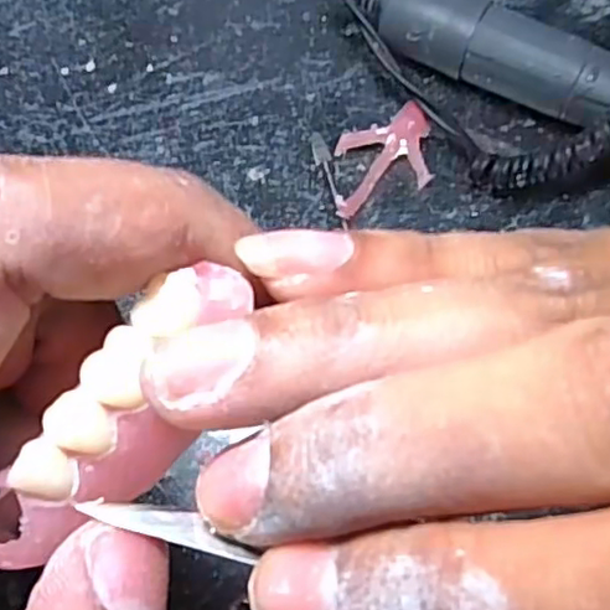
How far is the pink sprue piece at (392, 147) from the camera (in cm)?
26.5
